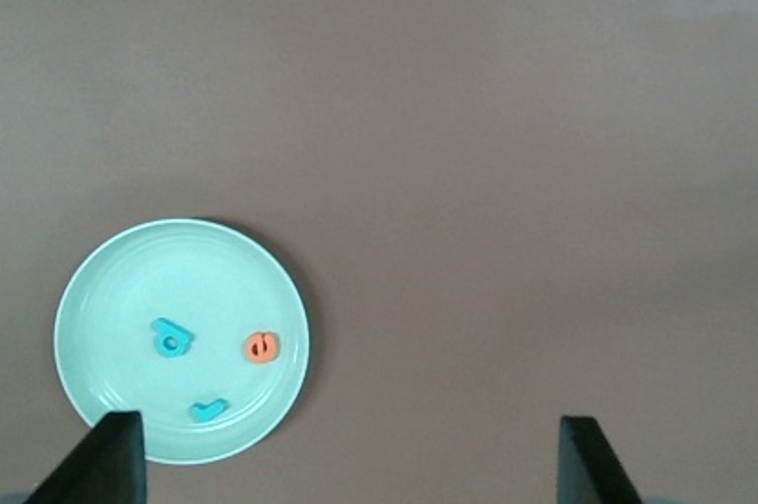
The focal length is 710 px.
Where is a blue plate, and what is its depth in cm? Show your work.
Position in the image: (183, 318)
Edges: (75, 275), (293, 403)
Size in pixels = √((293 - 75)² + (403 - 275)²) = 253 px
True size ≈ 19.7 cm
Distance from the camera = focal length × true size / size in pixels = 710 × 19.7 / 253 = 55.3 cm
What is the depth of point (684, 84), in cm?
57.7
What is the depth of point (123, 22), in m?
0.553
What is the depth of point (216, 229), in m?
0.549
